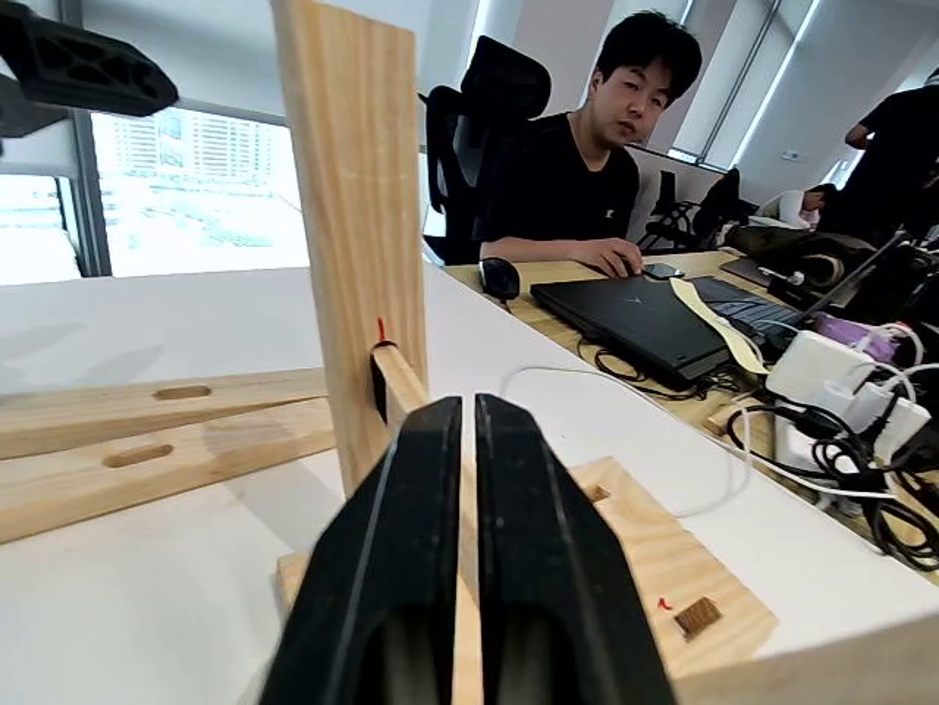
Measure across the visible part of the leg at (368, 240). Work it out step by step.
Actual size ≈ 3.9 cm
Edges: (309, 248), (420, 234)
Apparent size = sqrt((420 - 309)^2 + (248 - 234)^2) = 112 px
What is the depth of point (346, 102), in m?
0.13
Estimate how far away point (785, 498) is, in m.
0.39
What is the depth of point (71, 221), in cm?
107.3
